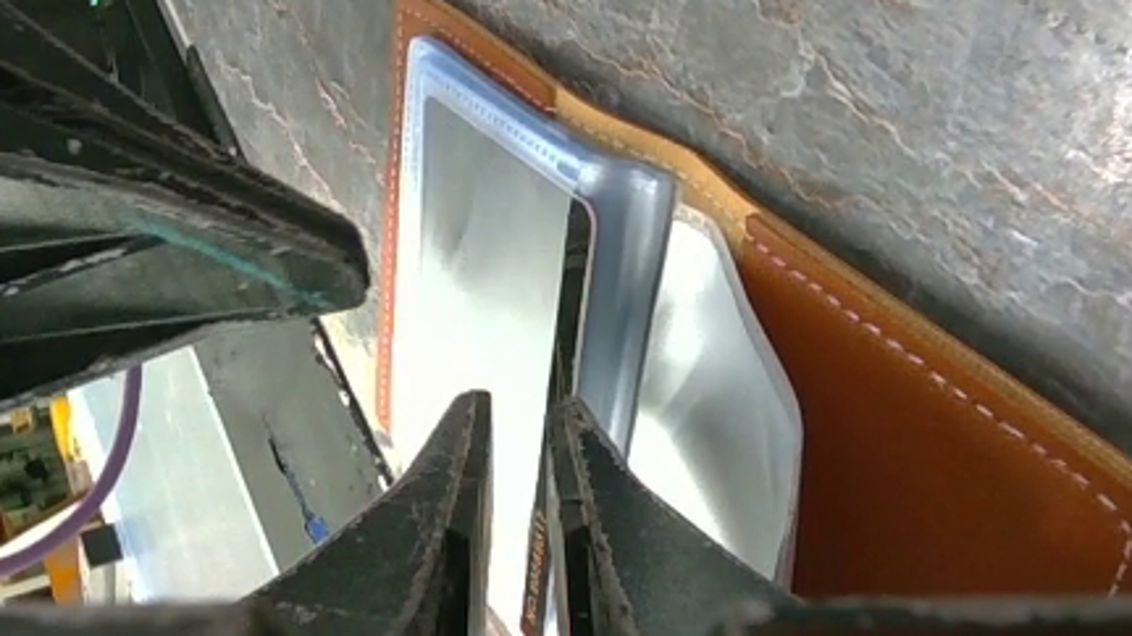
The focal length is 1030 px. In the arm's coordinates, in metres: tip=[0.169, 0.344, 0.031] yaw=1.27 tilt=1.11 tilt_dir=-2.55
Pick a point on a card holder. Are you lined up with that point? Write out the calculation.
Card holder: pixel (946, 482)
Going straight down, the gripper lands at: (637, 385)
Offset right in the picture: about 0.060 m
Offset up in the picture: about 0.010 m (measured in the arm's xy plane; from this camera angle, the point appears below the landing spot)
Picture right, in the arm's axes = (cos(yaw), sin(yaw)) = (cos(1.27), sin(1.27)) = (0.296, 0.955)
Picture up, in the arm's axes = (-sin(yaw), cos(yaw)) = (-0.955, 0.296)
Move = offset right * picture right + offset up * picture up = 0.060 * (0.296, 0.955) + 0.010 * (-0.955, 0.296) = (0.008, 0.060) m
New position = tip + move = (0.169, 0.344) + (0.008, 0.060) = (0.177, 0.404) m
Length of the move = sqrt(0.008^2 + 0.060^2) = 0.061 m
Lined up (within 0.02 m)? 0.061 >= 0.02, so no
